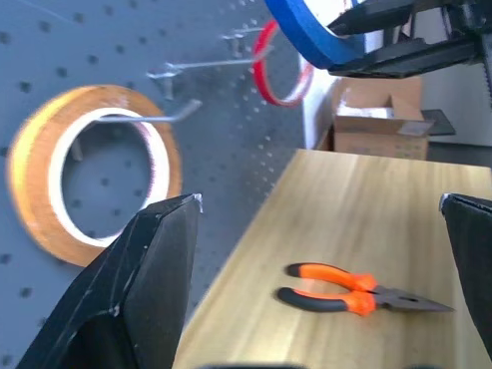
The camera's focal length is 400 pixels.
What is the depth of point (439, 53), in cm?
22.1
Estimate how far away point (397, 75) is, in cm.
23.5
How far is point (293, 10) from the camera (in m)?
0.192
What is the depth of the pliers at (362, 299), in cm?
40.0
